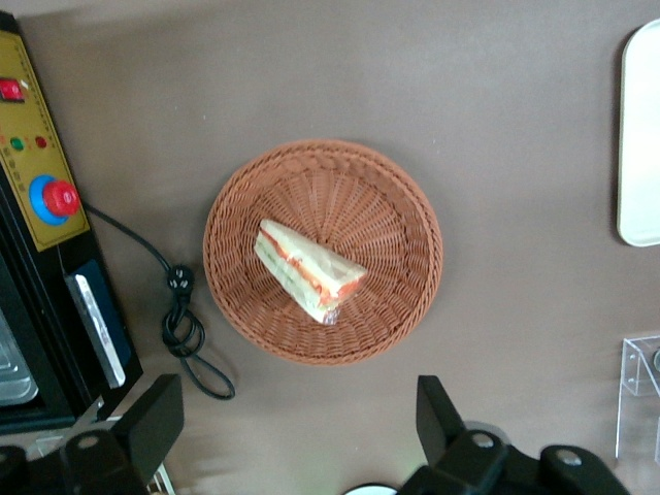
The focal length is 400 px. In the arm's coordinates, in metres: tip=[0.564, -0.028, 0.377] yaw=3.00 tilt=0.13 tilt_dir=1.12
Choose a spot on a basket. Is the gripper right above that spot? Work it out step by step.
Basket: pixel (397, 186)
Spot straight below the gripper: (332, 211)
Error right in the image ≈ 0.077 m
Error up in the image ≈ 0.037 m
Image right, in the arm's axes = (cos(yaw), sin(yaw)) = (cos(3.00), sin(3.00)) = (-0.990, 0.141)
Image up, in the arm's axes = (-sin(yaw), cos(yaw)) = (-0.141, -0.990)
Move = error right × image right + error up × image up = 0.077 × (-0.990, 0.141) + 0.037 × (-0.141, -0.990) = (-0.081, -0.026) m
Goal = tip + move = (0.564, -0.028) + (-0.081, -0.026) = (0.483, -0.054) m
Length of the move = √((-0.081)² + (-0.026)²) = 0.085 m
Lined up (within 0.02 m)? 0.085 ≥ 0.02, so no
